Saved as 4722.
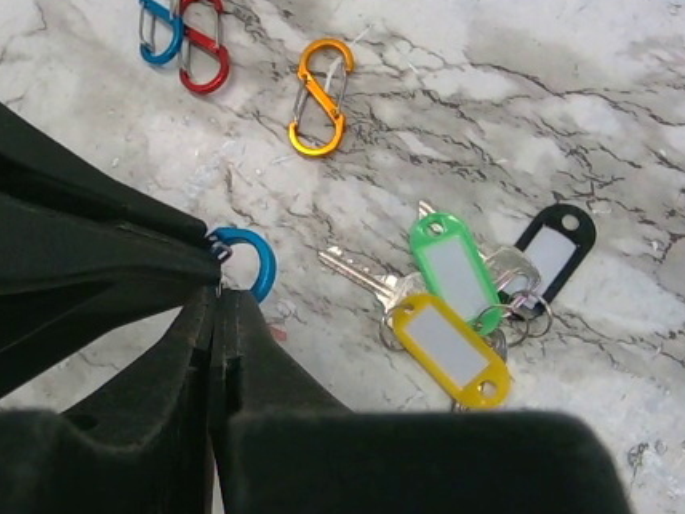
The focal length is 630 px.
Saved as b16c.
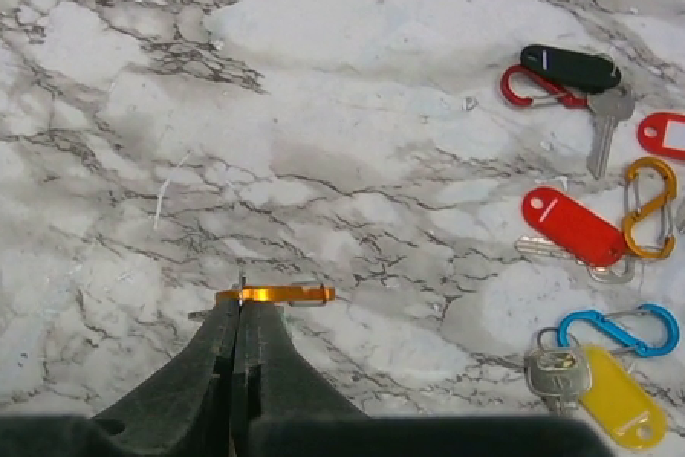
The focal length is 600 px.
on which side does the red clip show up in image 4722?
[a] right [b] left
b
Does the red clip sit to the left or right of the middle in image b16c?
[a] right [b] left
a
